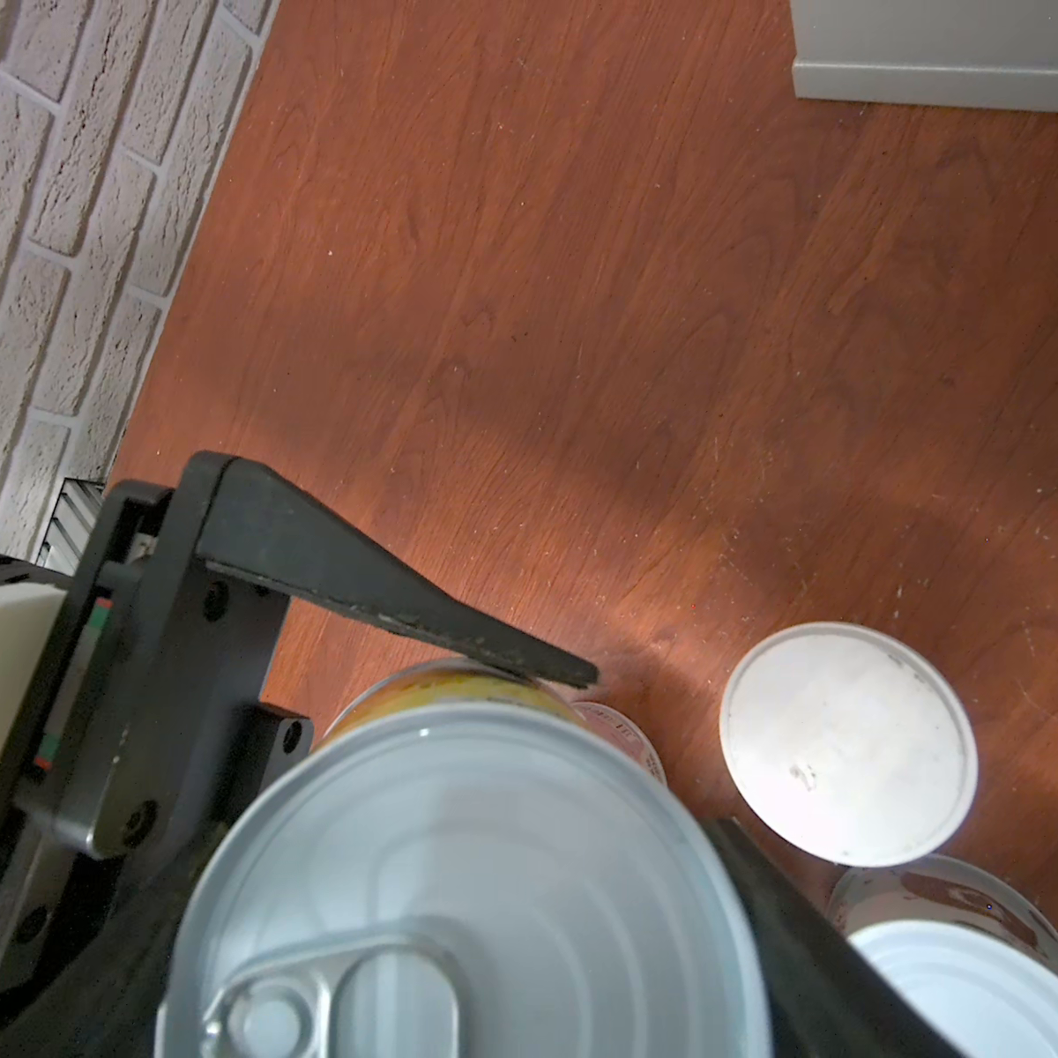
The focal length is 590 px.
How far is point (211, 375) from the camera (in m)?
0.529
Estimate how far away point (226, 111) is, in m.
0.618
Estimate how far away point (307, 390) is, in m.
0.453
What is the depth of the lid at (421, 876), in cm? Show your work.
Physical size ≈ 6.5 cm
Endpoints: (203, 876), (729, 876)
Apparent size = 729 - 203 = 526 px
Depth = focal length · physical size / apparent size = 590 · 6.5 / 526 = 7.3 cm
